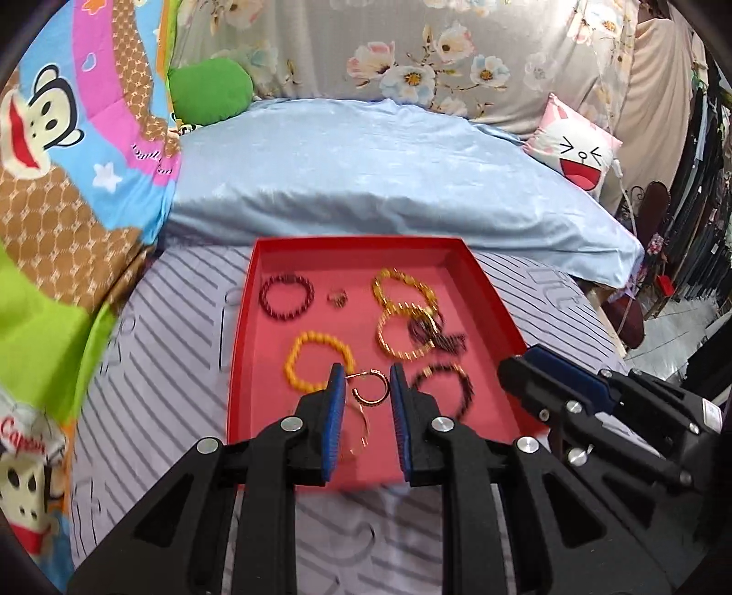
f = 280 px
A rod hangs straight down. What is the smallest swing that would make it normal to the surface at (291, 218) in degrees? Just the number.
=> 81
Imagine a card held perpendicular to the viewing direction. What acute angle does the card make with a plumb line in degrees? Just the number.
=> 47
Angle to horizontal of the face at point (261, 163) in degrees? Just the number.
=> 2
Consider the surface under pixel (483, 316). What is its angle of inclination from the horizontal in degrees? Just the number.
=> 83
